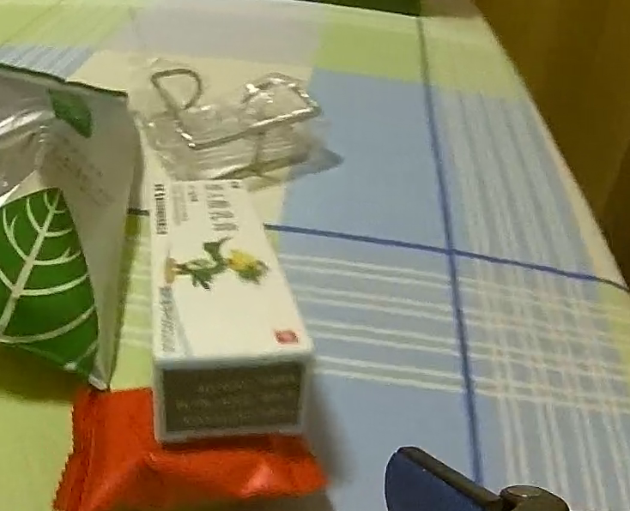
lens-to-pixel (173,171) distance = 29 cm
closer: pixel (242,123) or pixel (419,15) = pixel (242,123)
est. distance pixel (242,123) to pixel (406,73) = 17 cm
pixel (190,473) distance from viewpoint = 15 cm
